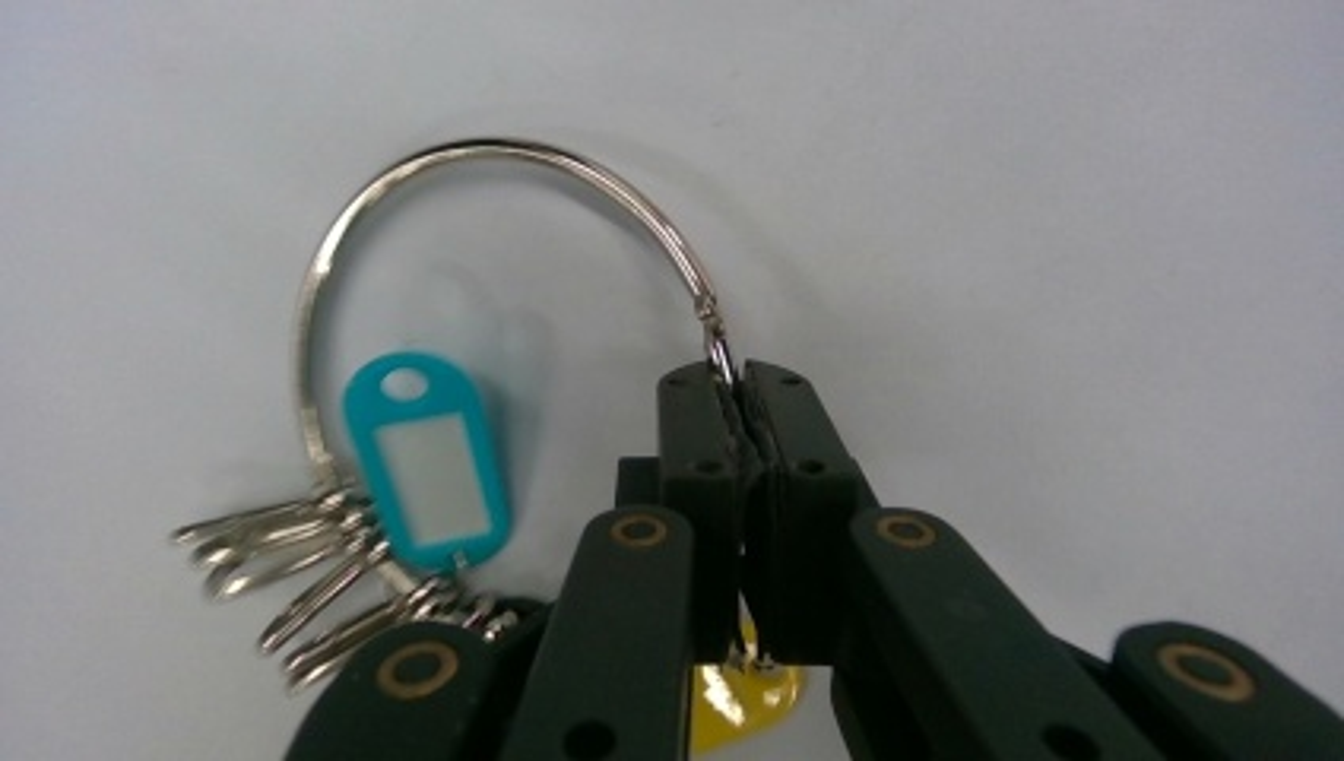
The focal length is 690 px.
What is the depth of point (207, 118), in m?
0.127
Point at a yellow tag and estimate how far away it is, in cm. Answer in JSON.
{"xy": [743, 702], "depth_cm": 10.4}
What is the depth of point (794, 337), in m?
0.119
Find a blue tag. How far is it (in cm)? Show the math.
Location: (413, 401)
Endpoints: (395, 352), (462, 567)
Span in pixels = sqrt((462 - 395)**2 + (567 - 352)**2) = 225 px
Actual span ~ 4.2 cm
Depth = focal length * actual span / span in pixels = 690 * 4.2 / 225 = 12.9 cm
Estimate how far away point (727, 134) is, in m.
0.115
